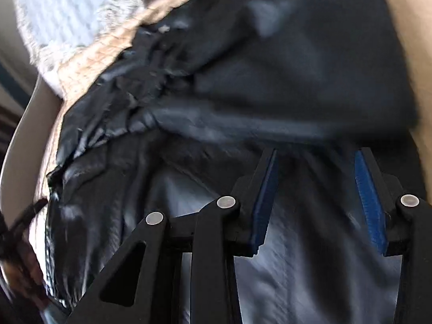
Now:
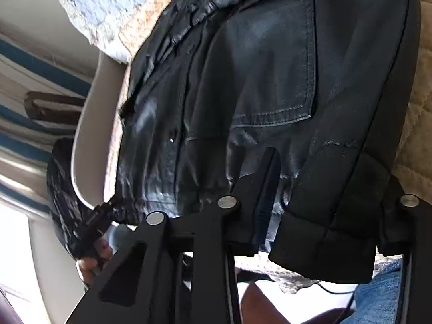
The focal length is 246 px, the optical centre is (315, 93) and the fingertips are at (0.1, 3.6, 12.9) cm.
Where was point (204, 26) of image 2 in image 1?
[141, 146]
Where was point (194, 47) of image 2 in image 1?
[130, 171]
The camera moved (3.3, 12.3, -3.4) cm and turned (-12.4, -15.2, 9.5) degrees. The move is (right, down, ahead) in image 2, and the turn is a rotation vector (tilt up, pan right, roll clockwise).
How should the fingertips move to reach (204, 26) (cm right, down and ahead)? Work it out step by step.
Same point in image 1: (141, 146)
Lens distortion: too large to triangulate
Estimated depth ≈ 30.5 cm
Right of the camera ≈ -15.3 cm
Down from the camera ≈ -9.2 cm
Offset = (right, down, depth) - fingertips = (-15.3, -9.2, 30.5) - (0.1, 3.6, 12.9) = (-15.4, -12.8, 17.6) cm
Between the fingers? no
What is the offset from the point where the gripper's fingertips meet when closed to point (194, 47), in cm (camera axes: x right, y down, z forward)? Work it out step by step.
Same point in image 1: (130, 171)
Lens distortion: too large to triangulate
Estimated depth ≈ 29.5 cm
Right of the camera ≈ -16.0 cm
Down from the camera ≈ -6.0 cm
Offset = (right, down, depth) - fingertips = (-16.0, -6.0, 29.5) - (0.1, 3.6, 12.9) = (-16.1, -9.6, 16.6) cm
Between the fingers? no
